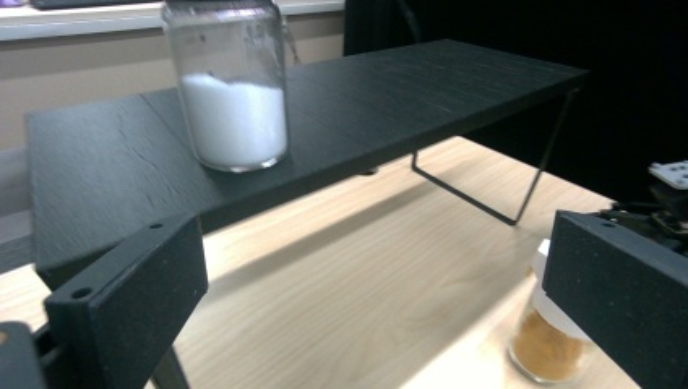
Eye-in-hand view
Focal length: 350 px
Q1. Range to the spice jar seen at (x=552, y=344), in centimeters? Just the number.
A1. 32

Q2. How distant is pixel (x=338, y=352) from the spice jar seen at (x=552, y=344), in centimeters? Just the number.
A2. 20

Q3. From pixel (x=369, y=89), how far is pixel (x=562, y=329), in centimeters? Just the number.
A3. 29

